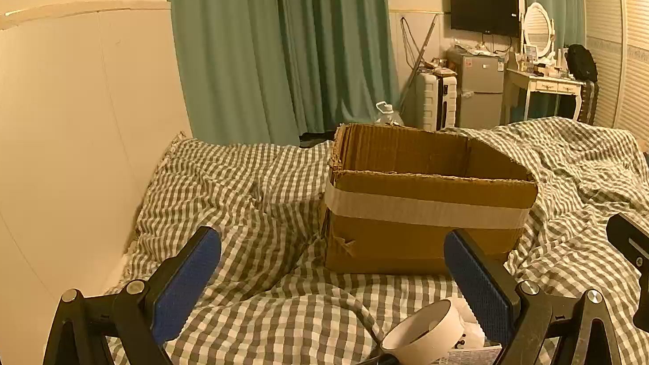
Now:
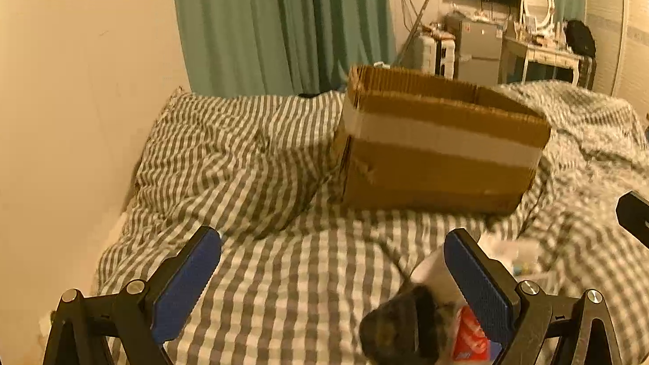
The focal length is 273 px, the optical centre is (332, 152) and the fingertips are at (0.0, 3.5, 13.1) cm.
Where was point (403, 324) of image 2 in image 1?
out of view
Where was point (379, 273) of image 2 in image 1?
[352, 338]
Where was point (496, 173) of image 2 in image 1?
[479, 237]
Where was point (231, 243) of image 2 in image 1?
[220, 299]
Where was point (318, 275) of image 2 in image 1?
[294, 339]
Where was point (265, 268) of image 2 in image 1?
[247, 328]
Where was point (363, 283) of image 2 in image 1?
[335, 347]
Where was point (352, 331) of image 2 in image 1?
out of view
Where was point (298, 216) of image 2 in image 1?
[284, 277]
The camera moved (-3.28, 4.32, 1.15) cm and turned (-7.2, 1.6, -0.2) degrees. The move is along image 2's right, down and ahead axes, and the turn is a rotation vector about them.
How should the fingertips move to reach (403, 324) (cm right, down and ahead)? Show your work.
In image 1: out of view, so can't triangulate
Depth ≈ 18.4 cm
Right of the camera ≈ 5.7 cm
Down from the camera ≈ 13.9 cm
From the fingertips = (right, down, depth) − fingertips = (5.7, 13.9, 18.4) − (0.0, 3.5, 13.1) = (5.7, 10.4, 5.3) cm
Between the fingers? no
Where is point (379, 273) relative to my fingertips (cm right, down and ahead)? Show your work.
In image 1: (352, 338)
Lens distortion: large, but it mostly cancels out here
Without the rotation = (352, 338) rotated by (7.2, -1.6, 0.2) degrees = (343, 291)
Disparity in x = 343 − 379 = -36 px
Pixels from centre = 343 − 332 = 11 px
Depth = (focal length × move right − pixels from centre × move ahead) ÷ disparity = (273 × (-3.28) − 11 × 1.15) ÷ (-36) = (-895.44 − 12.65) ÷ (-36) = -908.09 ÷ (-36) = 25.2 cm
Right of the camera ≈ 4.7 cm
Down from the camera ≈ 12.1 cm
From the fingertips = (right, down, depth) − fingertips = (4.7, 12.1, 25.2) − (0.0, 3.5, 13.1) = (4.7, 8.6, 12.1) cm
Between the fingers? no
